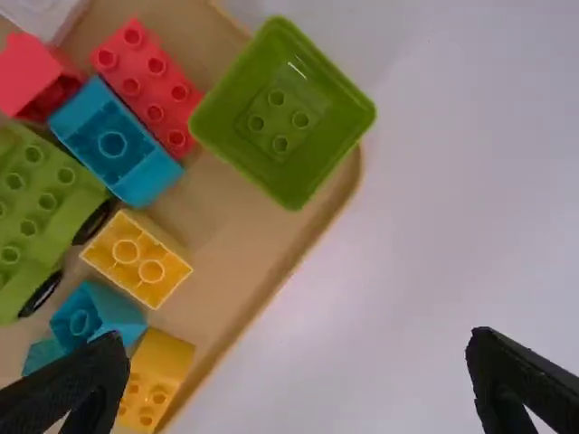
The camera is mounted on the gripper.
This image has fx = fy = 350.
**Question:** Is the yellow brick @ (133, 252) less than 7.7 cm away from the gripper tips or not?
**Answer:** no

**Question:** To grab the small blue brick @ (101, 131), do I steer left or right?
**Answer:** left

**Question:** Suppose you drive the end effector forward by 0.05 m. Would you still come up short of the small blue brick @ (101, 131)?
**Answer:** yes

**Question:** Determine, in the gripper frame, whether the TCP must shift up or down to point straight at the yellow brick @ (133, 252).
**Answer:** down

